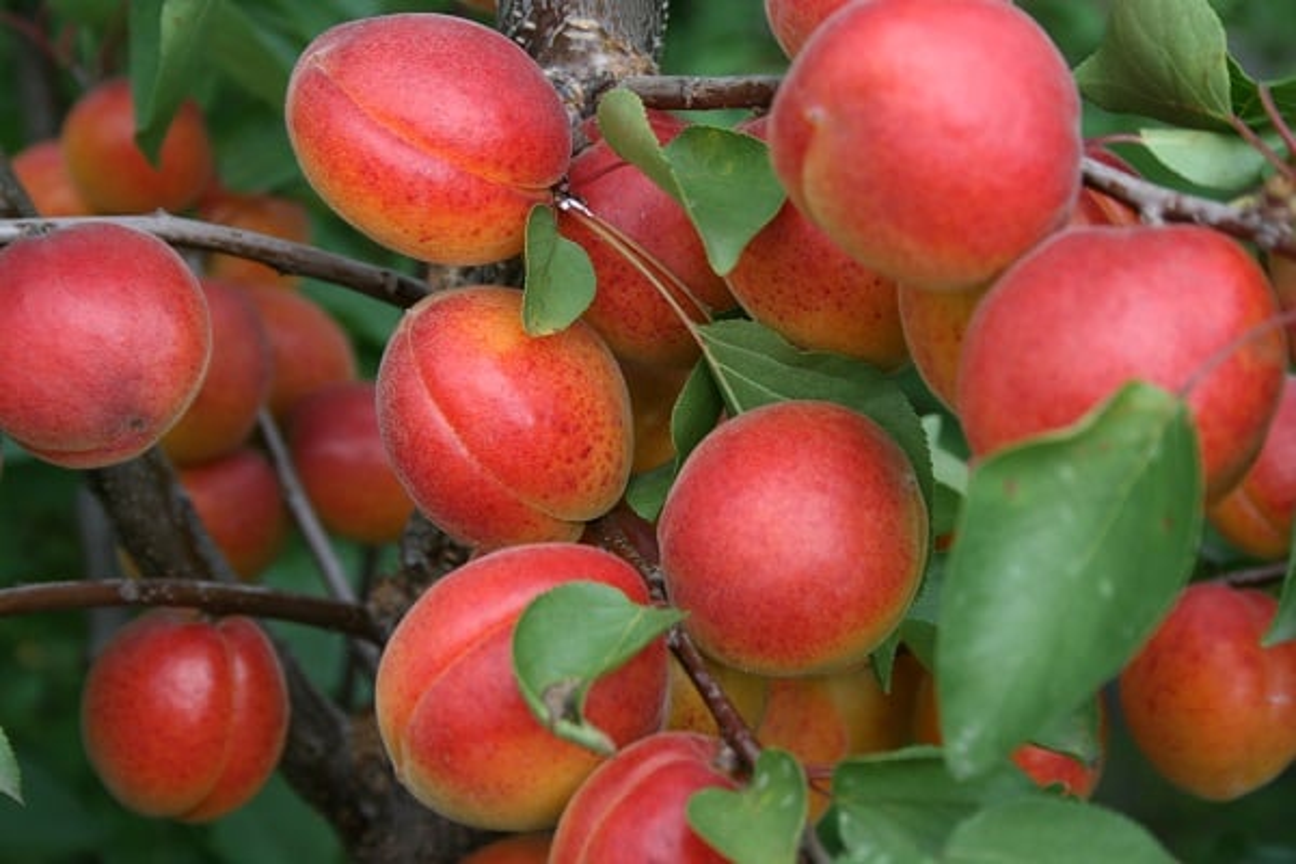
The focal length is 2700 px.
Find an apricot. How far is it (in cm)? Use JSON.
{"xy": [1128, 338], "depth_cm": 41.8}
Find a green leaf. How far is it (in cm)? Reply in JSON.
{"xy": [1061, 569], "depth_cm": 40.9}
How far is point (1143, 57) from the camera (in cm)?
49.6
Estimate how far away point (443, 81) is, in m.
0.507
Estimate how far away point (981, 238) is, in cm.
43.8
